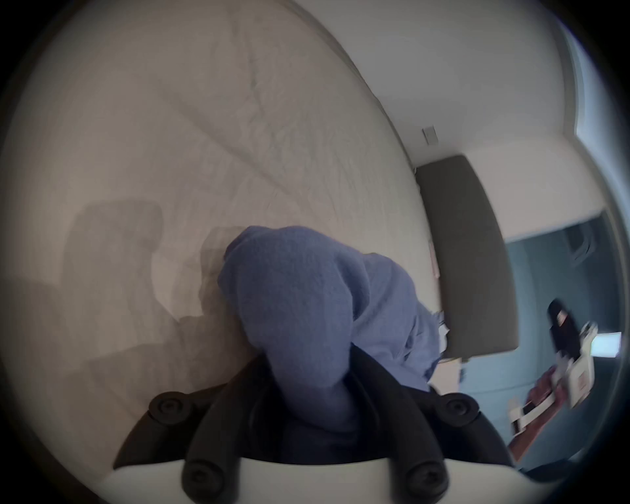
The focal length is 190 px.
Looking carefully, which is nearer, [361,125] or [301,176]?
[301,176]

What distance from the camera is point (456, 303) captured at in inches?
34.12

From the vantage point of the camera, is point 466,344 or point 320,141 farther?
point 466,344

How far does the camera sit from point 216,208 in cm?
7.6

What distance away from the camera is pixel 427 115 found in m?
0.925

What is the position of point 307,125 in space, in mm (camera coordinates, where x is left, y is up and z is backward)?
(8, 119, -149)

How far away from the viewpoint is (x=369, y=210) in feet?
0.744

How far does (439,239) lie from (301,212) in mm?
1266

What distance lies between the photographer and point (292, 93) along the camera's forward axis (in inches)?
5.62

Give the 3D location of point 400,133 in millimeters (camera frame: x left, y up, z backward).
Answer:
(-644, 904, -1125)

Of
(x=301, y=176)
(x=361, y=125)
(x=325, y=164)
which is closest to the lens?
(x=301, y=176)

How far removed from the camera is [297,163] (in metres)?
0.128

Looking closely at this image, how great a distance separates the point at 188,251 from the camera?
0.211ft

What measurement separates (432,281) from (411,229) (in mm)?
444

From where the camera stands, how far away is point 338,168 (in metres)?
0.181

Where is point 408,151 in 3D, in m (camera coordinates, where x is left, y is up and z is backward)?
(-0.757, 0.832, -1.259)

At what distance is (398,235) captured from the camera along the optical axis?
331mm

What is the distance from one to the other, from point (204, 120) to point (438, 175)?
1632 millimetres

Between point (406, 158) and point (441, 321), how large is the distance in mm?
1035

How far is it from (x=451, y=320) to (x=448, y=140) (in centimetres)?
133.5

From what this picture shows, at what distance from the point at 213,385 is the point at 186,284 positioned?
46mm

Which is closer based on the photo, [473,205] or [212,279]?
[212,279]

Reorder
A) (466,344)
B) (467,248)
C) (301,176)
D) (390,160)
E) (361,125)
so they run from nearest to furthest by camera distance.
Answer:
(301,176), (361,125), (390,160), (466,344), (467,248)
